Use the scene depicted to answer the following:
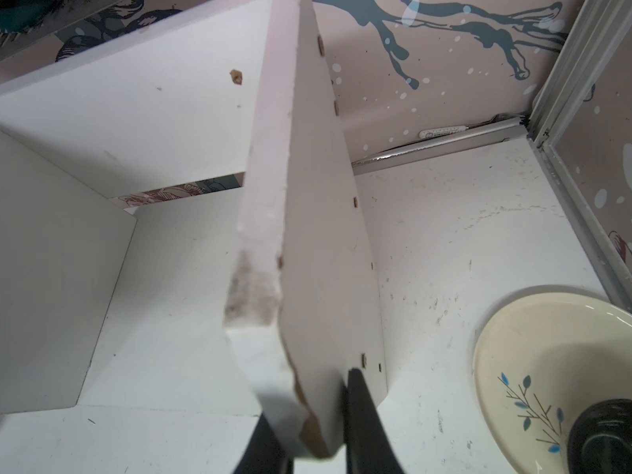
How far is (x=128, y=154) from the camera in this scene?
0.651 feet

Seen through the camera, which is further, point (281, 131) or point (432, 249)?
point (432, 249)

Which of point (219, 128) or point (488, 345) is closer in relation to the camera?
point (219, 128)

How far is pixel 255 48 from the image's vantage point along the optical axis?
0.138 m

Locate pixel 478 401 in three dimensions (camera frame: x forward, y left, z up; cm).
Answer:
(31.8, -19.3, -18.2)

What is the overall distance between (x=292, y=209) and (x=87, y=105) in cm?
18.5

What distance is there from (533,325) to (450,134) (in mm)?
336

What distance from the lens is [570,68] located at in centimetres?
37.8

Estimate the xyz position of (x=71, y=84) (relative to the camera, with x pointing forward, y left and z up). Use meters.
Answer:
(0.156, 0.145, 0.084)

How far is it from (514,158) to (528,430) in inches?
14.30

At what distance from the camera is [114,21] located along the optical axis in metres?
0.310

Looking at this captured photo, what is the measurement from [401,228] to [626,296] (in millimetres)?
295

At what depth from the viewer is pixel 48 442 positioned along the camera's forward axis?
1.386ft

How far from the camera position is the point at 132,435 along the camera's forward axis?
1.280ft

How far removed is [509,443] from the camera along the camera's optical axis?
29.2 cm

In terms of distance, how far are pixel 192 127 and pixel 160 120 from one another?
0.79 inches

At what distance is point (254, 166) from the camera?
2.77 inches

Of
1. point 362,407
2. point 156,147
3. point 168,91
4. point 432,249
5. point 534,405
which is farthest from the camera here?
point 432,249

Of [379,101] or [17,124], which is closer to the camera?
[17,124]

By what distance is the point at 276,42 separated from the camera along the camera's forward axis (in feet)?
0.305

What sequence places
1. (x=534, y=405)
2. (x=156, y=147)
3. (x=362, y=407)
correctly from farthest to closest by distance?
(x=534, y=405) → (x=156, y=147) → (x=362, y=407)

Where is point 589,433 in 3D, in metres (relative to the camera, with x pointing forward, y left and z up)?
(0.260, -0.265, -0.178)

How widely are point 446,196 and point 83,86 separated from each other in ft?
1.502
